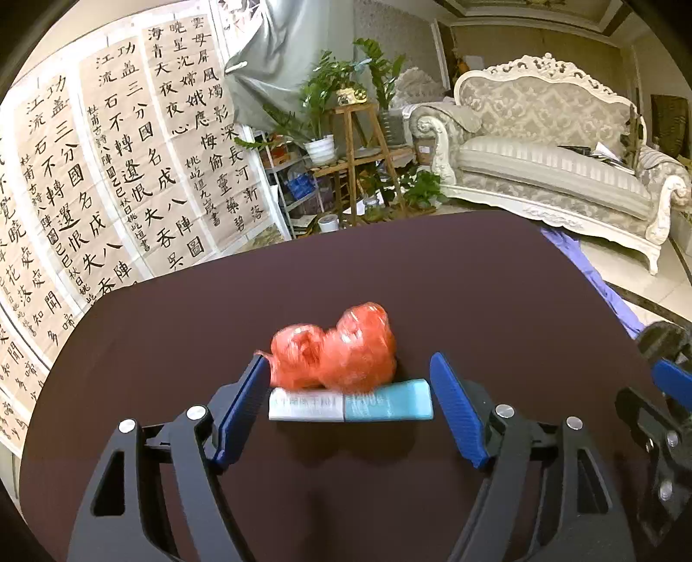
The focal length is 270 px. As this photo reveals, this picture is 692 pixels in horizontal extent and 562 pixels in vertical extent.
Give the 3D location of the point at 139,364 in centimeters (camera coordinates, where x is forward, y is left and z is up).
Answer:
(20.7, 22.2, -7.6)

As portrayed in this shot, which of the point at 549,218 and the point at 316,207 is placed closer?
the point at 549,218

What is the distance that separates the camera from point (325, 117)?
1123mm

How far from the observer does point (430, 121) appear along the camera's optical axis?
4.304ft

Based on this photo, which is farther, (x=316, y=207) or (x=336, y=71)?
(x=316, y=207)

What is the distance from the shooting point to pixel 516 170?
44.77 inches

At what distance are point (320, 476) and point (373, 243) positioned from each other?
0.752 feet

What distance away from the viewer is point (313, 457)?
5.00 inches

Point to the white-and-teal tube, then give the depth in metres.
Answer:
[350,404], 0.141 metres

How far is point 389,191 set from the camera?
4.695 feet

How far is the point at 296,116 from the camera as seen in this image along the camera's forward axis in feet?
3.496

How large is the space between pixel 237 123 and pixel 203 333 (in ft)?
3.350

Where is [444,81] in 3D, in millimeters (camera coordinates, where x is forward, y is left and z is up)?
(3166, -1565, 3483)

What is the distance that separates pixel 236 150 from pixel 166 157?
1.004 feet

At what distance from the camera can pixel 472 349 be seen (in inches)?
6.33

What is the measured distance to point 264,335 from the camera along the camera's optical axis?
0.209m

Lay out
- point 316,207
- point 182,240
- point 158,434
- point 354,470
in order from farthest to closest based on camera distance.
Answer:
point 316,207
point 182,240
point 354,470
point 158,434

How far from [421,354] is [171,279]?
357 mm
